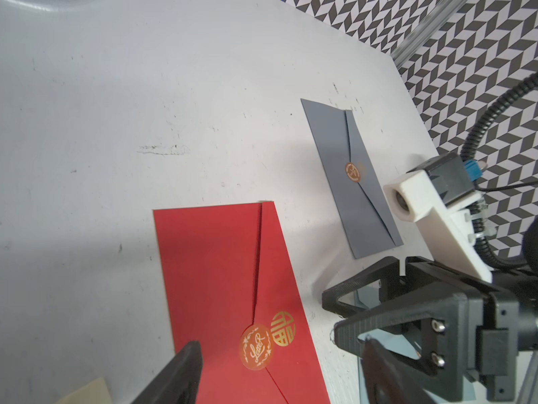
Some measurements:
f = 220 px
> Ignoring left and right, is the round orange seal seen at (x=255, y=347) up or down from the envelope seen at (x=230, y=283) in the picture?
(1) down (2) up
1
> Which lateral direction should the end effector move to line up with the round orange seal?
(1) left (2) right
1
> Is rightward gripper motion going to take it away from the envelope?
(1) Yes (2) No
1
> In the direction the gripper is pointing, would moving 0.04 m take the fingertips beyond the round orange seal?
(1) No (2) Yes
1
